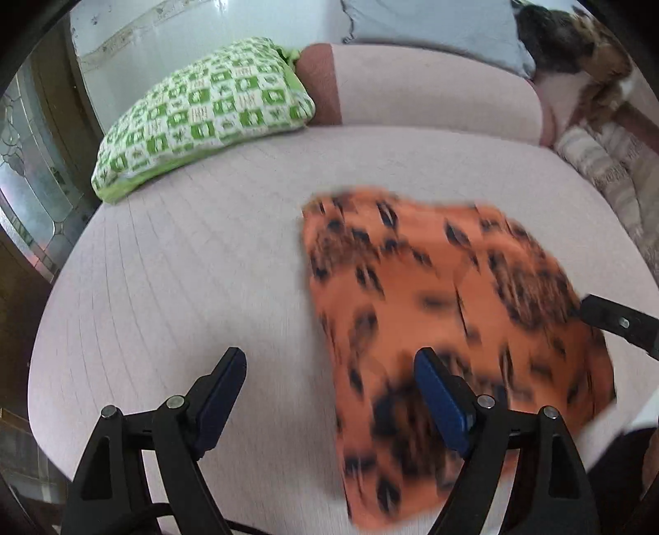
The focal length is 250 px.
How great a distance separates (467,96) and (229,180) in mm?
590

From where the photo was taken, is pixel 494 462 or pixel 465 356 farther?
pixel 465 356

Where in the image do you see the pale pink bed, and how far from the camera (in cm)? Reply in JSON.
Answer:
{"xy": [185, 268], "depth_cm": 26.4}

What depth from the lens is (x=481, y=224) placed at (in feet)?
0.642

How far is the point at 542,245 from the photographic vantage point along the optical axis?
0.252 meters

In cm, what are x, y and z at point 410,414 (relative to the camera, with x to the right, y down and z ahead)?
(3.9, 6.3, 10.7)

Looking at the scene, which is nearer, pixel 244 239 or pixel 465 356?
pixel 465 356

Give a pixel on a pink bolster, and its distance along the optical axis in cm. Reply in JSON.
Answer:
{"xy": [433, 91], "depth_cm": 43.4}

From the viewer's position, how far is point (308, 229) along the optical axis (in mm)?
241

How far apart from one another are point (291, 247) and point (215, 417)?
213mm

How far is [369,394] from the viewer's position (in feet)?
0.384

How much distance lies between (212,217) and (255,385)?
0.243m

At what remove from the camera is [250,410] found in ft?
0.559

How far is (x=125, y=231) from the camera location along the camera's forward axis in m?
0.337

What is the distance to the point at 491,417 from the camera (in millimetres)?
61

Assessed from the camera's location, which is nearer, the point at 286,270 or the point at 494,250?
the point at 494,250

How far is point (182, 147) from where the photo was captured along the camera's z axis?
0.378m

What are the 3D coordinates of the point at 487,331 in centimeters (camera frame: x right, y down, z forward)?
(10.4, 3.1, 14.0)

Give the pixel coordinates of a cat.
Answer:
(577, 45)

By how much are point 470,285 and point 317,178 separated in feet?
0.896
